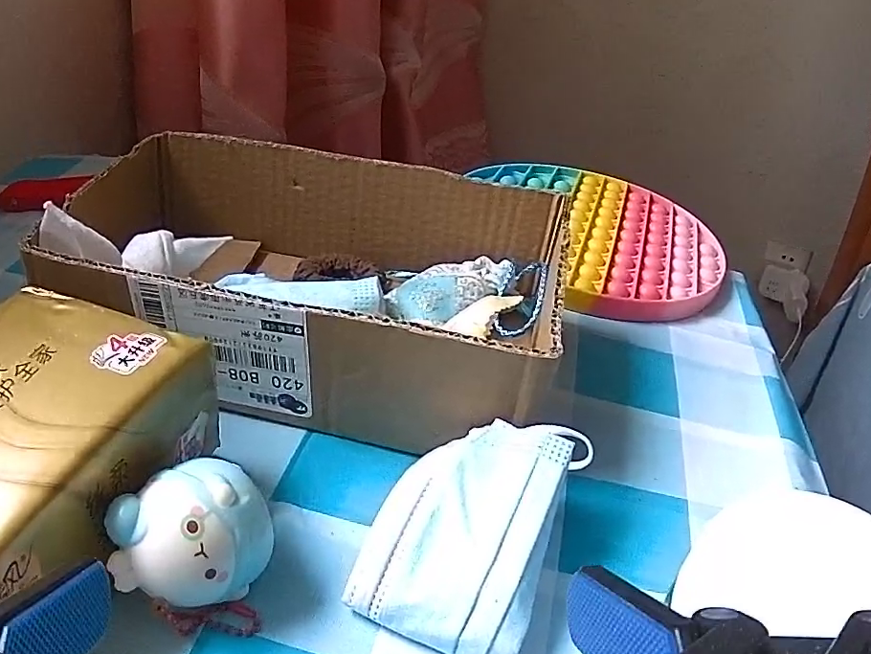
<question>I'm wondering whether the light blue face mask seen at column 448, row 568 is less wide than 26 millimeters.
a. No
b. Yes</question>
<answer>a.</answer>
<question>Ignore everything else; how wide is the round blue-and-white plush toy seen at column 198, row 533?
a. 97 millimeters
b. 197 millimeters
c. 399 millimeters
d. 48 millimeters</question>
<answer>d.</answer>
<question>How far does the light blue face mask seen at column 448, row 568 sit from the cardboard box seen at column 368, row 378?
a. 84 millimeters
b. 54 millimeters</question>
<answer>a.</answer>
